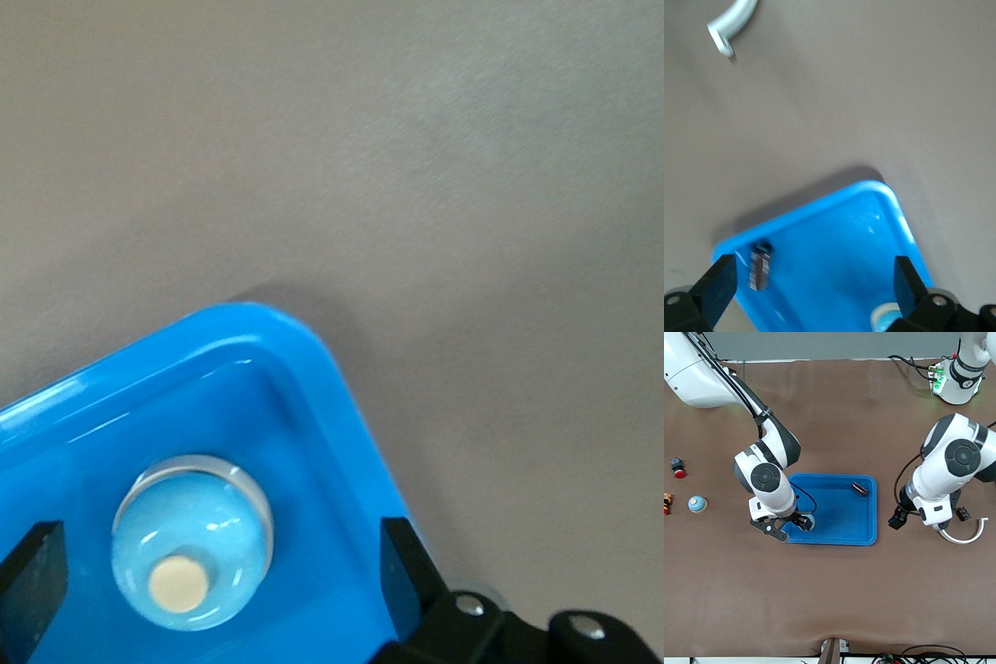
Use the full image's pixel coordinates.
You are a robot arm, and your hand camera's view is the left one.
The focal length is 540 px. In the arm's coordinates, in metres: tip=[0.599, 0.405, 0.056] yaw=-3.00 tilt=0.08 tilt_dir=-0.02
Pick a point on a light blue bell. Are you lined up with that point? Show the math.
Light blue bell: at (192, 544)
Spot straight below the gripper: (239, 471)
Gap right in the image ≈ -0.014 m
Gap up in the image ≈ -0.017 m
Image right, in the arm's axes = (cos(yaw), sin(yaw)) = (cos(-3.00), sin(-3.00)) = (-0.990, -0.141)
Image up, in the arm's axes = (-sin(yaw), cos(yaw)) = (0.141, -0.990)
Move = gap right · image right + gap up · image up = -0.014 · (-0.990, -0.141) + (-0.017) · (0.141, -0.990) = (0.011, 0.019) m
Goal = tip + move = (0.599, 0.405) + (0.011, 0.019) = (0.610, 0.424) m
Length of the move = √(0.011² + 0.019²) = 0.022 m
Lined up (within 0.02 m)? 0.022 ≥ 0.02, so no
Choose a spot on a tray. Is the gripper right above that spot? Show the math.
Tray: at (21, 443)
Spot straight below the gripper: (239, 471)
Gap right in the image ≈ -0.077 m
Gap up in the image ≈ 0.017 m
Image right, in the arm's axes = (cos(yaw), sin(yaw)) = (cos(-3.00), sin(-3.00)) = (-0.990, -0.141)
Image up, in the arm's axes = (-sin(yaw), cos(yaw)) = (0.141, -0.990)
Move = gap right · image right + gap up · image up = -0.077 · (-0.990, -0.141) + 0.017 · (0.141, -0.990) = (0.079, -0.006) m
Goal = tip + move = (0.599, 0.405) + (0.079, -0.006) = (0.678, 0.399) m
Length of the move = √(0.079² + (-0.006)²) = 0.079 m
Lined up (within 0.02 m)? 0.079 ≥ 0.02, so no
